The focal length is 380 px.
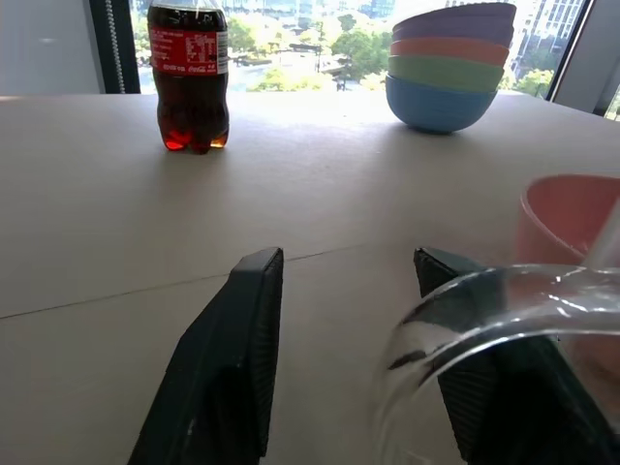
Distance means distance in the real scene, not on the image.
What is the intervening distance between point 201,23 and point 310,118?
21.5 centimetres

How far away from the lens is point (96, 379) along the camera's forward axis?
13.5 centimetres

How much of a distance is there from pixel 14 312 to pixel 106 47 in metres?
0.628

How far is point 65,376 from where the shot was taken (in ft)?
0.444

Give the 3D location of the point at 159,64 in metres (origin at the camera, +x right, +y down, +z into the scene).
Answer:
(-0.121, -0.133, 0.298)

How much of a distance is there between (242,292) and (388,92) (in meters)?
0.436

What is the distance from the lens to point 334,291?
186mm

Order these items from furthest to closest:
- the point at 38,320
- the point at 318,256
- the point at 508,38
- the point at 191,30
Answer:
the point at 508,38
the point at 191,30
the point at 318,256
the point at 38,320

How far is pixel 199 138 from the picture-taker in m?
0.326

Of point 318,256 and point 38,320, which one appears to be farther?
point 318,256

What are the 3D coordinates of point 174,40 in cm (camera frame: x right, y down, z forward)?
(-10.4, -14.6, 28.6)

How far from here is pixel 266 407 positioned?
7.3cm

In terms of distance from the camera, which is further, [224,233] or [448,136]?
[448,136]

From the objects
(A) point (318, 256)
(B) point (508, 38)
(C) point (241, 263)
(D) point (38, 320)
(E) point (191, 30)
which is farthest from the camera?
(B) point (508, 38)

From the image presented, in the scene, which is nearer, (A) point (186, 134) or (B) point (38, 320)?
(B) point (38, 320)

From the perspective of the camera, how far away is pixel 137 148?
13.18 inches

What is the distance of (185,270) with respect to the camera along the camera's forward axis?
0.629 ft

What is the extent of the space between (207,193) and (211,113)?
0.087 meters

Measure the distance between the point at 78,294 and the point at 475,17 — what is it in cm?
40.1

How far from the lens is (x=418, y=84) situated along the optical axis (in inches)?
16.68

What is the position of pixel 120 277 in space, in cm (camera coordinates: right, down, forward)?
(-9.2, 2.1, 18.2)

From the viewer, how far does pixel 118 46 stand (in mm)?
640

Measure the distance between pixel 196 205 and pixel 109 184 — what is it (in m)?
0.070
